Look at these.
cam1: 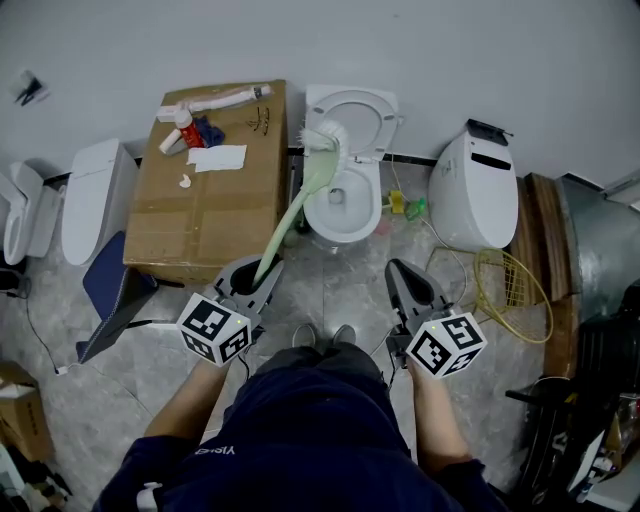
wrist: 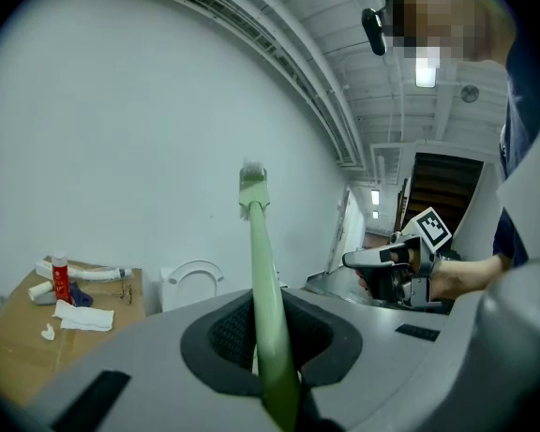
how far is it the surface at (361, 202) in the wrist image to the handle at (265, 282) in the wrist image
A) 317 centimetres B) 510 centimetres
B

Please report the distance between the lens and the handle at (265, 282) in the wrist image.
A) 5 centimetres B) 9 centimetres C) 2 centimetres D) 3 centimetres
B

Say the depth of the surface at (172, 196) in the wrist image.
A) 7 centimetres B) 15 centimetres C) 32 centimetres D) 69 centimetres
D

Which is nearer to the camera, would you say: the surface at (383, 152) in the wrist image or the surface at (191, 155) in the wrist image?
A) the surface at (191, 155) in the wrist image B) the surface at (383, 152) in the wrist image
A

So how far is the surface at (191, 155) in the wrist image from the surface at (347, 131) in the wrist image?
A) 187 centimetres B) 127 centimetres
A

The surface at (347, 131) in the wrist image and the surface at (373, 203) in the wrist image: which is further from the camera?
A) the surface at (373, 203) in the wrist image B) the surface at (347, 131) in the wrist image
A

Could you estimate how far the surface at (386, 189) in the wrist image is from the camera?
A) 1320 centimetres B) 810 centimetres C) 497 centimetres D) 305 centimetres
D

